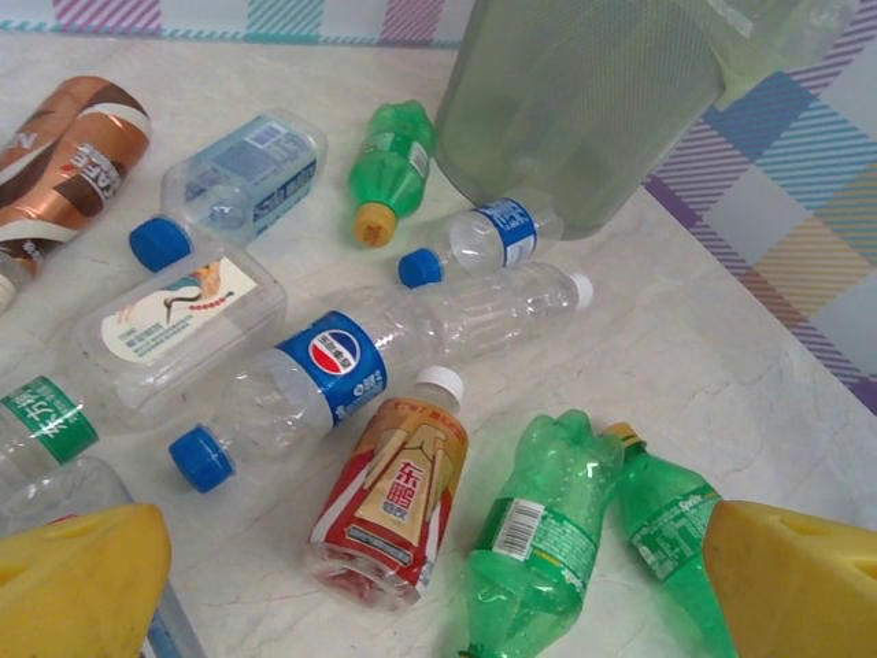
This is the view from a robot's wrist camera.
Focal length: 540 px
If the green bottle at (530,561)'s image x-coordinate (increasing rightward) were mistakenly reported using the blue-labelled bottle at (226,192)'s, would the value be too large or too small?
too small
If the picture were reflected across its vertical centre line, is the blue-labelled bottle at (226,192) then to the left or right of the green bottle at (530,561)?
right
